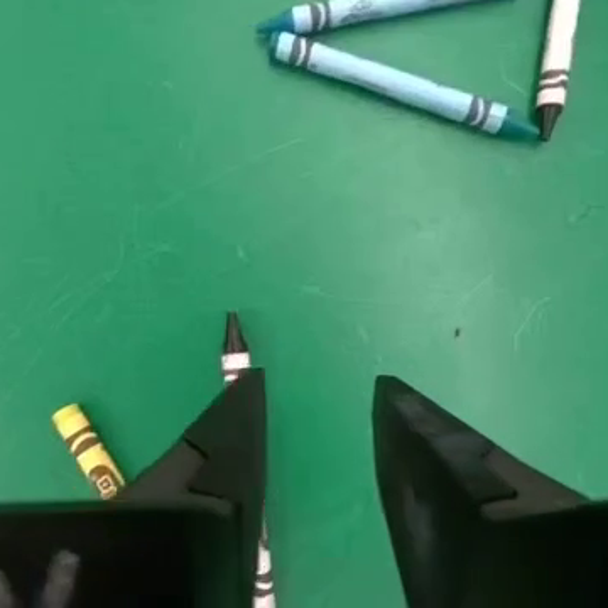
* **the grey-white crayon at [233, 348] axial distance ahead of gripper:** 6.0 cm.
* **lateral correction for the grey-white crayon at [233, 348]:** Left.
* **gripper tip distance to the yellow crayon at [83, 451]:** 9.3 cm.
